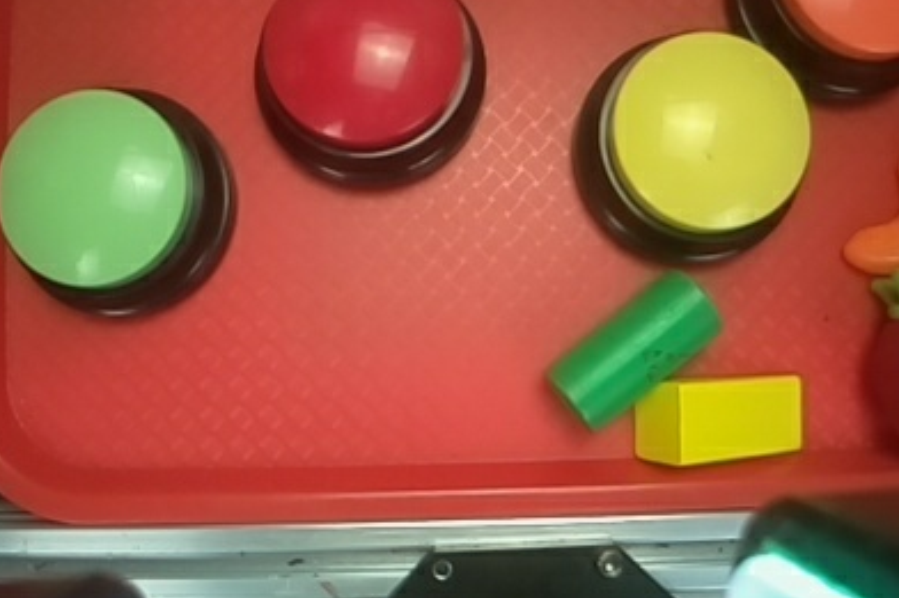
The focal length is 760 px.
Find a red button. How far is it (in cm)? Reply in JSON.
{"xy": [368, 28], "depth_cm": 25.2}
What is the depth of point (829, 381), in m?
0.29
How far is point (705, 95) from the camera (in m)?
0.25
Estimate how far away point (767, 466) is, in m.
0.28
